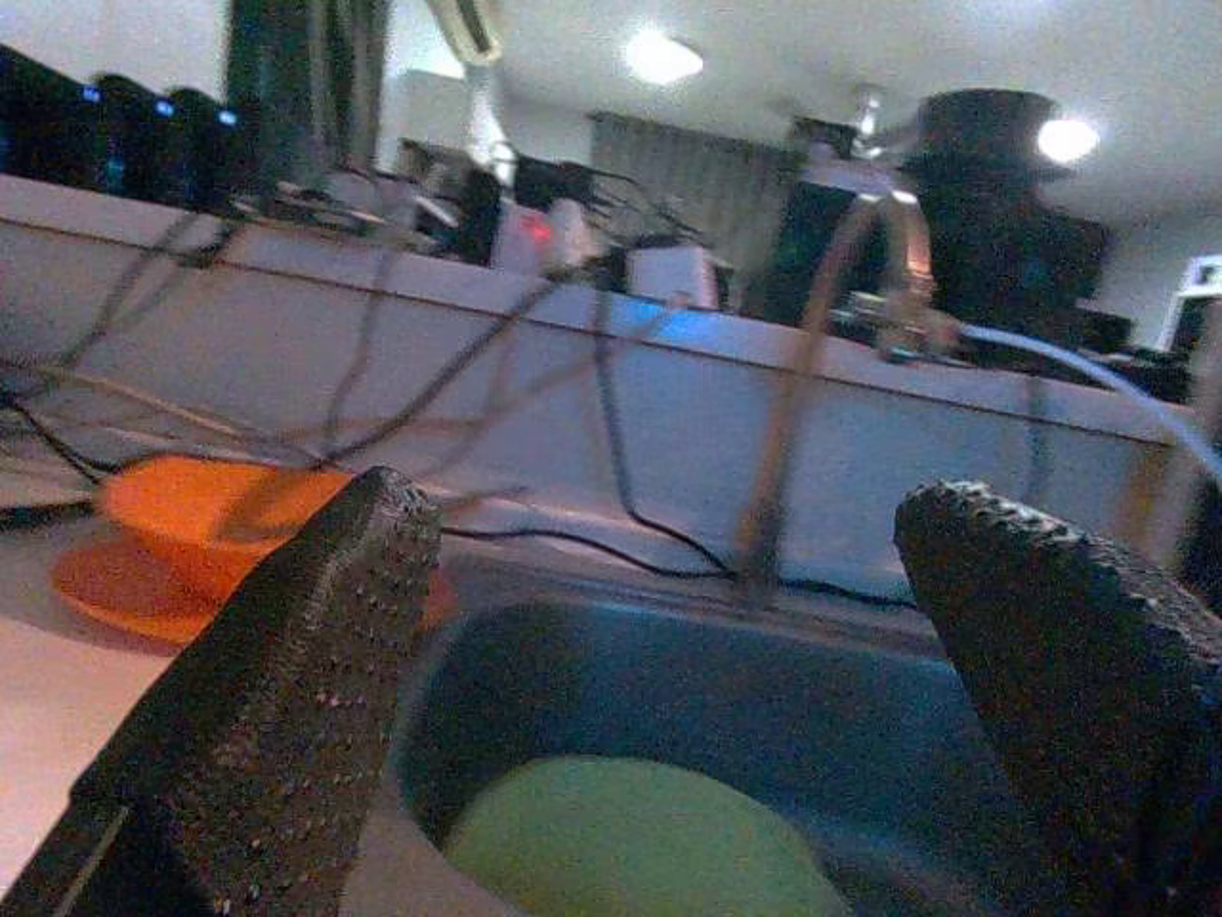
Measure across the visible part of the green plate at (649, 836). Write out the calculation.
Real size ≈ 21.5 cm
Edges: (451, 836), (802, 836)
Size in pixels = 802 - 451 = 351 px
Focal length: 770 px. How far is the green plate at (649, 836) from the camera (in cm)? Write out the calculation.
Distance from the camera = focal length × real size / size in pixels = 770 × 21.5 / 351 = 47.2 cm
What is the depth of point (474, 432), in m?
0.669
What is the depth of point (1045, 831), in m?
0.074
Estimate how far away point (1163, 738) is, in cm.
6.1
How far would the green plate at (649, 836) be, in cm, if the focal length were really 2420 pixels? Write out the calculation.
Distance from the camera = focal length × real size / size in pixels = 2420 × 21.5 / 351 = 148.2 cm
